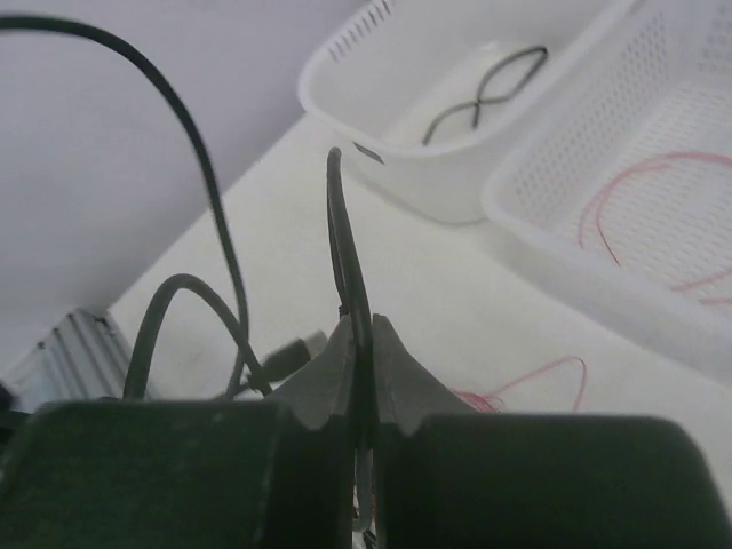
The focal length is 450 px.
Prompt: How far from the camera would you say the spot at pixel (488,257) is, in m? Leave out the unit.
Response: 0.478

Prompt: What's the range from the camera to the spot at pixel (653,360), in m? Leave out the unit.
Response: 0.371

Prompt: For the spot at pixel (577,256) and the spot at pixel (421,332), whose distance to the camera is larger?
Response: spot at pixel (421,332)

Prompt: Check whether the distance from the camera to the spot at pixel (495,367) is below 0.24 m.
Response: Nope.

Prompt: Give an estimate of the distance between the spot at pixel (172,268) and the spot at pixel (577,256). Answer in m. Leave out the unit.
Response: 0.564

Prompt: Where along the depth axis is the spot at pixel (239,117), counting from the camera, in m? Leave out the unit.
Response: 0.729

Prompt: What's the camera's distance to the spot at pixel (172,268), in m? Leave out the unit.
Response: 0.670

